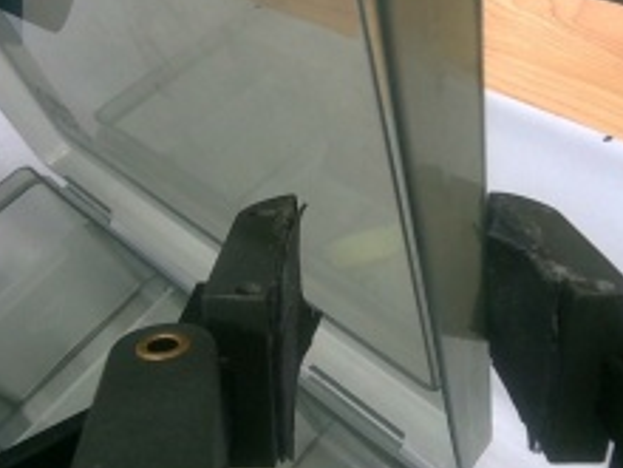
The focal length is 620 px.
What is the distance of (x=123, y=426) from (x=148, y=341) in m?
0.01

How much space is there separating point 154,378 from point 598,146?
0.689ft

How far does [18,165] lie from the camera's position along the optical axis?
31.5cm

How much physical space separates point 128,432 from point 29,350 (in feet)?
0.58

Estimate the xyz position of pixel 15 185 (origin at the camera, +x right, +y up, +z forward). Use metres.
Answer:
(-0.111, 0.018, 0.238)

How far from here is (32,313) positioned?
0.21 m

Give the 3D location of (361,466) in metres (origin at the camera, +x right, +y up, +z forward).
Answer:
(0.015, -0.069, 0.179)

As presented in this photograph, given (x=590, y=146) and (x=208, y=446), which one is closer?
(x=208, y=446)

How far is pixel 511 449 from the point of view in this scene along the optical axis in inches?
6.82

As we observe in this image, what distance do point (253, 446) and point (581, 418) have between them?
4.4cm

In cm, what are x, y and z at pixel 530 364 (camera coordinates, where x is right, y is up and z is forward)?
(3.1, -1.9, 8.5)

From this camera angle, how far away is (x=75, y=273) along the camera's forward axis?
8.48 inches

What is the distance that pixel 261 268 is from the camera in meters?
0.08

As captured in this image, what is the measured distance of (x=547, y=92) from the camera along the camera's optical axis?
0.921 feet

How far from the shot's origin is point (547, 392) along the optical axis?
8.0cm

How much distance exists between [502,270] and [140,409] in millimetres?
57

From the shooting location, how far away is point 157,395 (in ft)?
0.21

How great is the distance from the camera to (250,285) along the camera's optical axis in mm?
79

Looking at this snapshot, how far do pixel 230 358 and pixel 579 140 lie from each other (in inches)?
7.80
